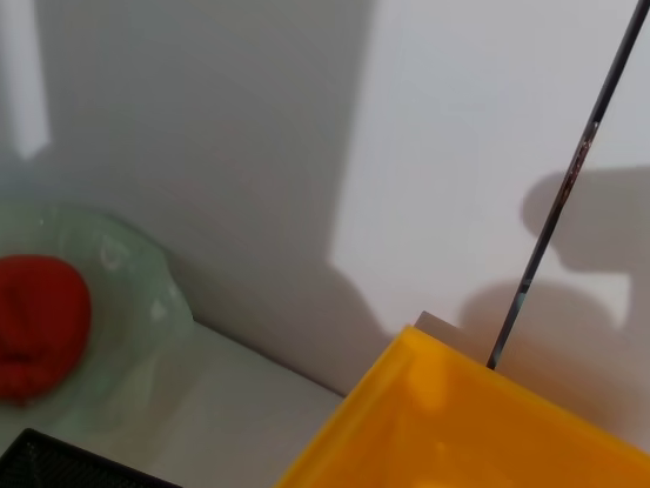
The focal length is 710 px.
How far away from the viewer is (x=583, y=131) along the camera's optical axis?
1.001 ft

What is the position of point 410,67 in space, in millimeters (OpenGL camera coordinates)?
(40, 83, -333)

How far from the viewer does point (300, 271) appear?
439 mm

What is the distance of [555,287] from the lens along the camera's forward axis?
0.35 meters

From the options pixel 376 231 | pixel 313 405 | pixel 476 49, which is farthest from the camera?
pixel 313 405

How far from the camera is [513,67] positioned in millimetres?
308

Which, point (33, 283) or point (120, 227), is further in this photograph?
point (120, 227)

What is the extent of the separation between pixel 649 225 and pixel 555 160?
4.9cm

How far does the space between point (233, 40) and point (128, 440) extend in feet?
0.76

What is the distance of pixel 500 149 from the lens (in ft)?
1.08

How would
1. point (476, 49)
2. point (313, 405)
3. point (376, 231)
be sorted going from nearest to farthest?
1. point (476, 49)
2. point (376, 231)
3. point (313, 405)

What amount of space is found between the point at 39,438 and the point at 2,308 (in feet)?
0.47

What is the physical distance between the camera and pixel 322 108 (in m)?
0.37

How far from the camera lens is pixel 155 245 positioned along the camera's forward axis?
488 mm

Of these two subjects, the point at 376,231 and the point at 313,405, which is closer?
the point at 376,231

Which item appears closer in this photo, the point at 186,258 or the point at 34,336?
the point at 34,336

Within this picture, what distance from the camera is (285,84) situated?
0.37 m

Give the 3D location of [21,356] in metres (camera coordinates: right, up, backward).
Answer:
(-0.169, -0.063, -0.406)

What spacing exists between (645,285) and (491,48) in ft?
0.43

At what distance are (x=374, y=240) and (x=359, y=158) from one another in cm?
5.0

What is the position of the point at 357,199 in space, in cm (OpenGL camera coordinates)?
(1.8, 2.4, -38.6)

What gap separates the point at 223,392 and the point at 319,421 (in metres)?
0.06

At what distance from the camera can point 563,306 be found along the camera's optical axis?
355 millimetres
